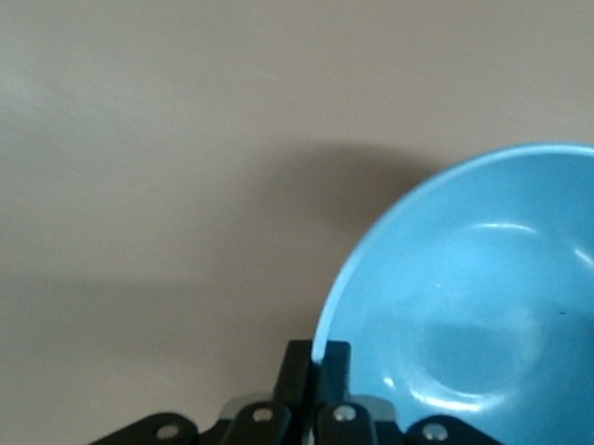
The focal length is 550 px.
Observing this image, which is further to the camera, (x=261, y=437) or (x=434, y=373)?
(x=434, y=373)

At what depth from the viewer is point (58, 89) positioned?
0.728ft

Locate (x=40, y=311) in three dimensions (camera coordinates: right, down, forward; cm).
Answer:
(-10.4, 3.6, 23.4)

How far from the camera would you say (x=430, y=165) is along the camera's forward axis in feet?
0.744

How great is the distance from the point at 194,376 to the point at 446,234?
4.96 inches

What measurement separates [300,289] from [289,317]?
1.3 cm

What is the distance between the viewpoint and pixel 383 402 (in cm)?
14.0

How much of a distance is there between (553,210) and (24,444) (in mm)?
229

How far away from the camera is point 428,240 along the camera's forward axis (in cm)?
17.9

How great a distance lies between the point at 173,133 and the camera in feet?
0.736

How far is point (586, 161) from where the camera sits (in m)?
0.146

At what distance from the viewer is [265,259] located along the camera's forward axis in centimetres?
23.2

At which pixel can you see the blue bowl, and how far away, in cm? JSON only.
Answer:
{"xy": [558, 326], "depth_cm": 18.5}

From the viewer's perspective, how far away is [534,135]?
0.225m

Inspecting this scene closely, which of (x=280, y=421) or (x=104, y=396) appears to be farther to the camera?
(x=104, y=396)

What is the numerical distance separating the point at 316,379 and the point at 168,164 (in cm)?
11.8

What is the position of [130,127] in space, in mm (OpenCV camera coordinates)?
(-66, -38, 224)

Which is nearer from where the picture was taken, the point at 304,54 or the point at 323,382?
the point at 323,382
